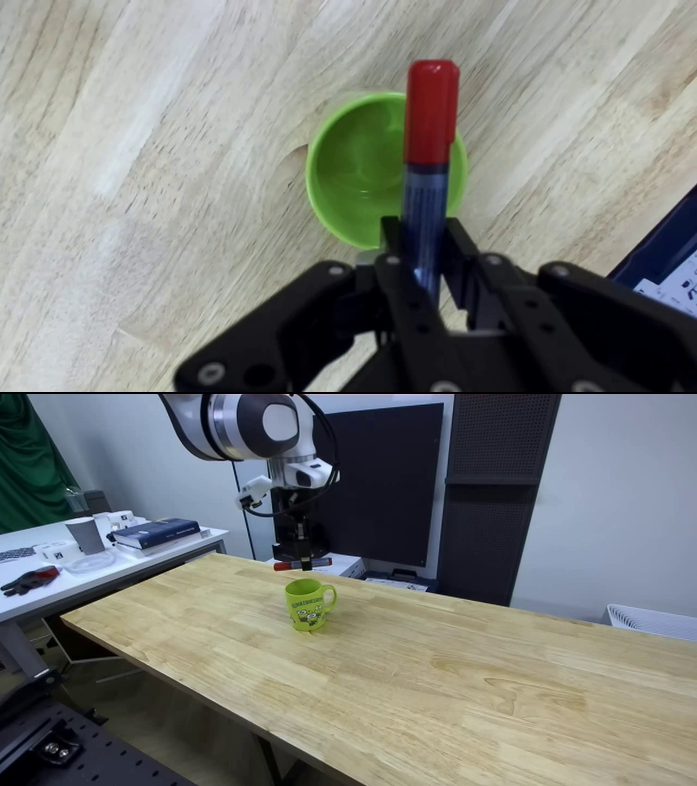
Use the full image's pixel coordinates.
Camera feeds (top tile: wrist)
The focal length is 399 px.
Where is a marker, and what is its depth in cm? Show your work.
Pixel: (433, 111)
Edges: (404, 180), (447, 183)
Span in pixels = sqrt((447 - 404)^2 + (183 - 180)^2) = 43 px
Real span ≈ 1.6 cm
Depth = focal length * real span / span in pixels = 399 * 1.6 / 43 = 14.8 cm
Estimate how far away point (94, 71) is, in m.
0.27
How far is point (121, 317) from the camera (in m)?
0.33
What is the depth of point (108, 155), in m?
0.29
